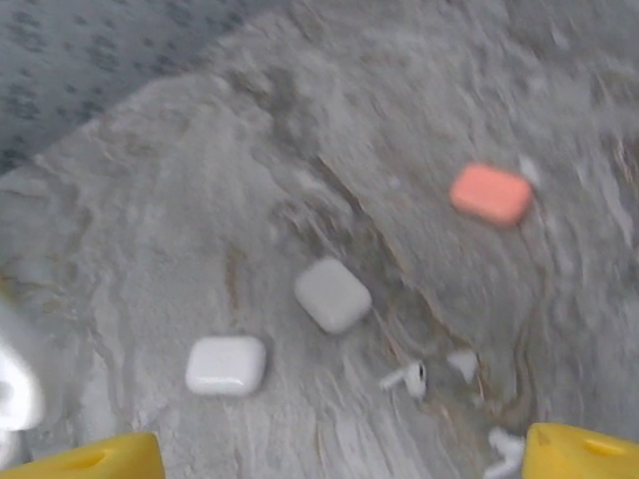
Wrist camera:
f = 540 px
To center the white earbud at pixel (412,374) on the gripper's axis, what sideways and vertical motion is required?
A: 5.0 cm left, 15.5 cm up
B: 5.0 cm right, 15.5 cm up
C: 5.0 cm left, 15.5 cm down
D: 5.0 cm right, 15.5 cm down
D: 5.0 cm right, 15.5 cm down
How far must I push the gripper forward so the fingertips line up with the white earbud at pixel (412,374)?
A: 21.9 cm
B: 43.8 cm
A: 21.9 cm
